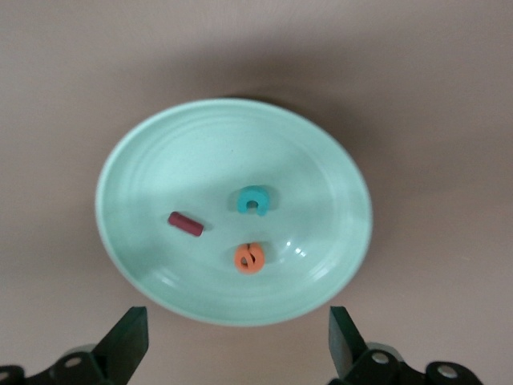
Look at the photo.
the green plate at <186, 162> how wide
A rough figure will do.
approx. 8 in
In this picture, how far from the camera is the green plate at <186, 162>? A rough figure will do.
approx. 9 in
